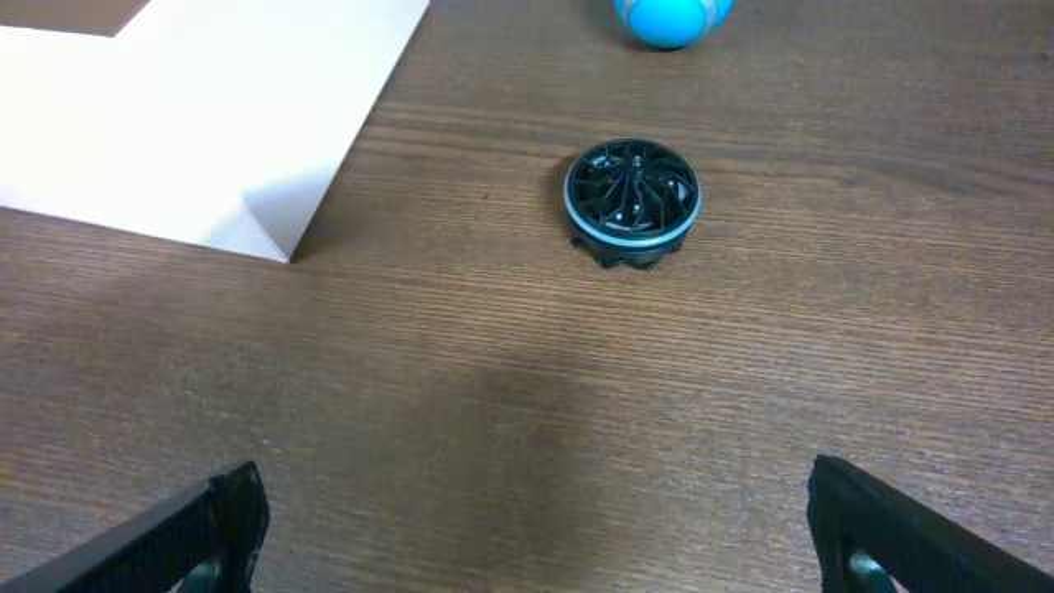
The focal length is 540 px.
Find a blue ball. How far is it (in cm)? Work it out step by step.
Pixel: (667, 23)
Edges: (623, 24), (718, 24)
Apparent size = 718 - 623 = 95 px
Real size ≈ 4.6 cm
Distance from the camera = focal length * real size / apparent size = 540 * 4.6 / 95 = 26.1 cm
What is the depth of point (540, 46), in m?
0.289
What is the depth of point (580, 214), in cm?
20.4
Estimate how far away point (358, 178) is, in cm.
25.0
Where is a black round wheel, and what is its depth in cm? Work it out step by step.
Pixel: (631, 186)
Edges: (565, 204), (700, 204)
Apparent size = 700 - 565 = 135 px
Real size ≈ 5.1 cm
Distance from the camera = focal length * real size / apparent size = 540 * 5.1 / 135 = 20.4 cm
